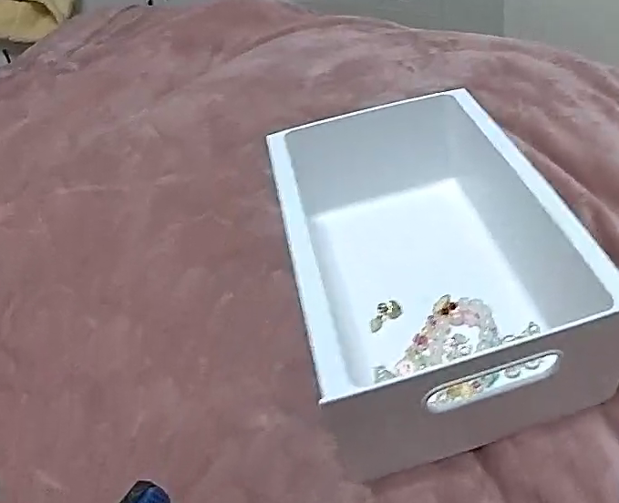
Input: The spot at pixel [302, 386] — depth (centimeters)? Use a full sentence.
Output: The spot at pixel [302, 386] has a depth from the camera of 39.6 centimeters.
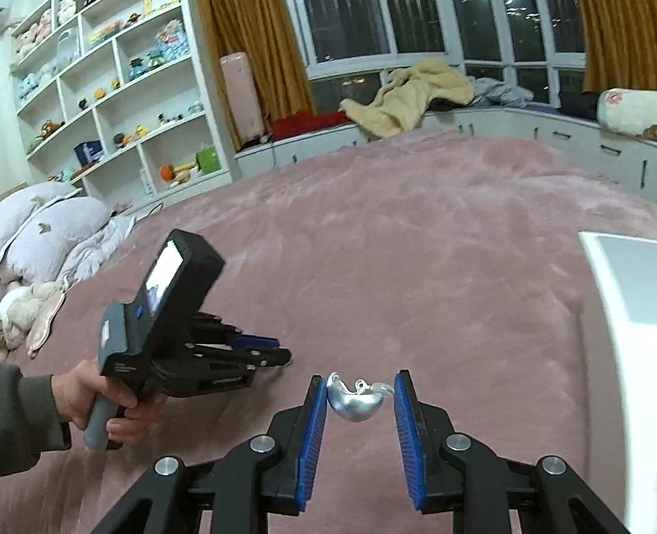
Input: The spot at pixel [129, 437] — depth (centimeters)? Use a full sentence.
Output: The spot at pixel [129, 437] has a depth from the camera of 21.5 centimeters.
